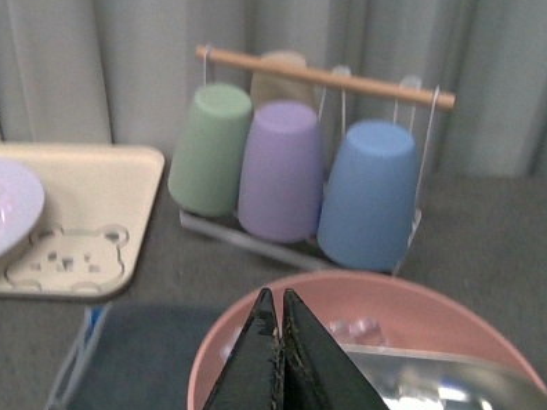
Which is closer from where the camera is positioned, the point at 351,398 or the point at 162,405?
the point at 351,398

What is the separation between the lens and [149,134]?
698mm

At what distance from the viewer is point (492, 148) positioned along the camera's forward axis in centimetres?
72.2

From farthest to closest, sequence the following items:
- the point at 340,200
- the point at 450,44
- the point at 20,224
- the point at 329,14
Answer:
the point at 450,44
the point at 329,14
the point at 20,224
the point at 340,200

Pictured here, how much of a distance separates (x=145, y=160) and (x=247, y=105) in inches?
10.06

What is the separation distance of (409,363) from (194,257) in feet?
0.890

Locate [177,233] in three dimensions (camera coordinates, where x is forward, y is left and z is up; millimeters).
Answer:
(582, 103, -31)

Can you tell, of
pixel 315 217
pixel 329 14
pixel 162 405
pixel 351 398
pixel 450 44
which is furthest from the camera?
pixel 450 44

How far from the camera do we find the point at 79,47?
61.2 cm

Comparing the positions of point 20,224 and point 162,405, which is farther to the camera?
point 20,224

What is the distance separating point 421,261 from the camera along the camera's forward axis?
1.871 feet

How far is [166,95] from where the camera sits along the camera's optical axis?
65.8 cm

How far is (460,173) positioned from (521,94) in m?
0.127

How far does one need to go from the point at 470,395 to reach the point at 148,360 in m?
0.232

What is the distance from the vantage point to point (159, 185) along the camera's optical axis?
2.165 ft

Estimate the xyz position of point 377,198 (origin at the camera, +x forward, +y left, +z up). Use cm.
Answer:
(43.4, -7.9, 0.6)

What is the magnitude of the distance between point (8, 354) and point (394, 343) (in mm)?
304

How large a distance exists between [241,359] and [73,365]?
39.6 cm

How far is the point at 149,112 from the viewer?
2.224ft

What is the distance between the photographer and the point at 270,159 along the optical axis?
45.9 centimetres

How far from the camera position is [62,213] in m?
0.596

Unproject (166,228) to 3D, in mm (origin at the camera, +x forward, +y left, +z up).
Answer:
(591, 117, -25)

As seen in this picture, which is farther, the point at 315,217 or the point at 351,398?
the point at 315,217
